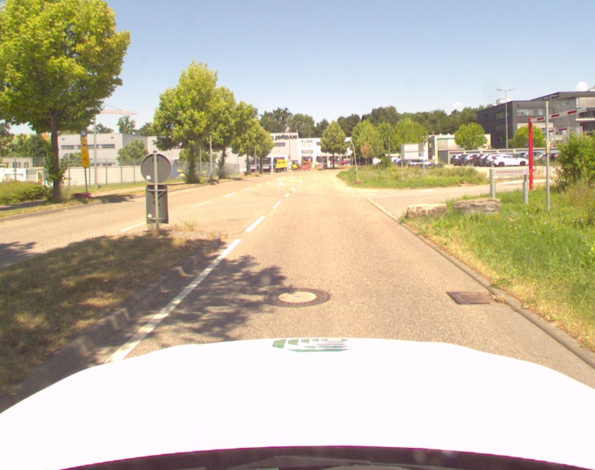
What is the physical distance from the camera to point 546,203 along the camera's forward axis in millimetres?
12616

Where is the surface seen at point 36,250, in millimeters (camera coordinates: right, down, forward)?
(-4726, 225, 8707)

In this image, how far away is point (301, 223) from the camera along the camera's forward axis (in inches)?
480

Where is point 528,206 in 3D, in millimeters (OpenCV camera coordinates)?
(6196, -792, 12573)

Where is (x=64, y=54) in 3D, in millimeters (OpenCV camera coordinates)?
(-8318, -6331, 16031)

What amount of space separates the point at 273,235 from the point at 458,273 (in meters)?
4.48

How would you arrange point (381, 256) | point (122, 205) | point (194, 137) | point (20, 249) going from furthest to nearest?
point (194, 137) > point (122, 205) > point (20, 249) > point (381, 256)

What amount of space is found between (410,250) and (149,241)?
4.57 m

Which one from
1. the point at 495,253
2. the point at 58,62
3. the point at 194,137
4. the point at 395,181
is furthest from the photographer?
the point at 194,137

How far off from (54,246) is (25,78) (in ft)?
26.2

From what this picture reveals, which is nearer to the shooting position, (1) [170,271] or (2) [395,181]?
(1) [170,271]

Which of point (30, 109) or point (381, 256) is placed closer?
point (381, 256)

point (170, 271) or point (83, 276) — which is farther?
point (170, 271)

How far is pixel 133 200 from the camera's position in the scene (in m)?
21.1

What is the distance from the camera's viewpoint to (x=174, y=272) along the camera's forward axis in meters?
6.46

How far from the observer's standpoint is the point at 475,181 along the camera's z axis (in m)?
24.8

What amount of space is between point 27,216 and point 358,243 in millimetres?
10197

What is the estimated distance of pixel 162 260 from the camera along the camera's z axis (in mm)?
7055

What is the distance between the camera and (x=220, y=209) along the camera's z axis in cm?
1630

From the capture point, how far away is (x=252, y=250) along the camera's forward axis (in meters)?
8.58

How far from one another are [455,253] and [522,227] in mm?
1952

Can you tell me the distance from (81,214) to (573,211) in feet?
45.5

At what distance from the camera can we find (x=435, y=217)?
38.2 ft
